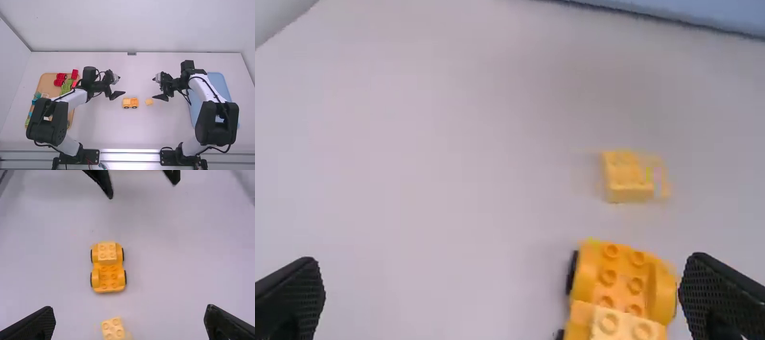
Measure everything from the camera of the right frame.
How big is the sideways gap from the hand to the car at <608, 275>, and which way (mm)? right 62
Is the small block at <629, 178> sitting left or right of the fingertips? right
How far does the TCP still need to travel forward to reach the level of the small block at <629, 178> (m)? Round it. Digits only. 0.16
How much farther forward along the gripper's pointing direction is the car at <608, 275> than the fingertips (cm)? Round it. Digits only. 9
